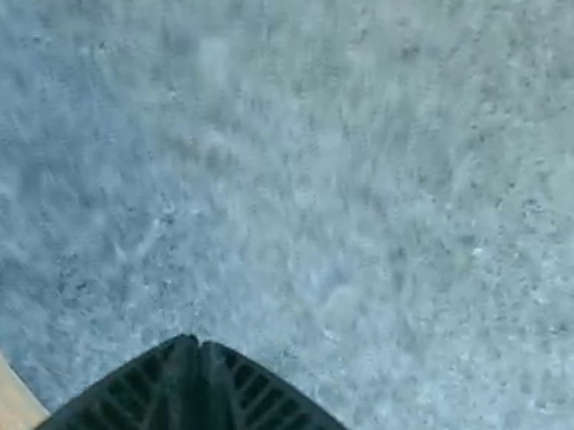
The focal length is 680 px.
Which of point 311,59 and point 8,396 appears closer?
point 8,396

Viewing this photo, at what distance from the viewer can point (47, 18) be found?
175mm

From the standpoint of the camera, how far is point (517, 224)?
0.18 m

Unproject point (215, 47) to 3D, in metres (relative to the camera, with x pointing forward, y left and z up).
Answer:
(0.180, 0.019, 0.044)

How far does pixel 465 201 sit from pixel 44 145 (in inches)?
4.30

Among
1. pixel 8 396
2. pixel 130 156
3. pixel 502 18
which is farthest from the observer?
pixel 502 18

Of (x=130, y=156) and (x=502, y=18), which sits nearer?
(x=130, y=156)

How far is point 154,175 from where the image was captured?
0.17m

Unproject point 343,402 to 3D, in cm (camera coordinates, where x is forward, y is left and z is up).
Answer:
(16.7, -1.4, -4.6)

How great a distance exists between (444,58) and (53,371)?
0.13m

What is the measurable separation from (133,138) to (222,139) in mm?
23

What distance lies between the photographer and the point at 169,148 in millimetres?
173

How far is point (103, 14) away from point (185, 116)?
35mm

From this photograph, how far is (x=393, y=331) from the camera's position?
0.564 ft

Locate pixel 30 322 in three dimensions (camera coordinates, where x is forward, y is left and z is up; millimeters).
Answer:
(160, 62, -26)

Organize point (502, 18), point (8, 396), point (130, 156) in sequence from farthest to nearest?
point (502, 18) > point (130, 156) > point (8, 396)

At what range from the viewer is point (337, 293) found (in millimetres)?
172

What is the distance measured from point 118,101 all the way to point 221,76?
0.090ft

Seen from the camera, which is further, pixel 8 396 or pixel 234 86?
pixel 234 86

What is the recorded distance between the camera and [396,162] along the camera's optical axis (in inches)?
7.12

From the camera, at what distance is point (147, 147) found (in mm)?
172

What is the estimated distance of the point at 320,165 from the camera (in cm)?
17.8

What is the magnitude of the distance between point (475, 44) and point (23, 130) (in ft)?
0.40
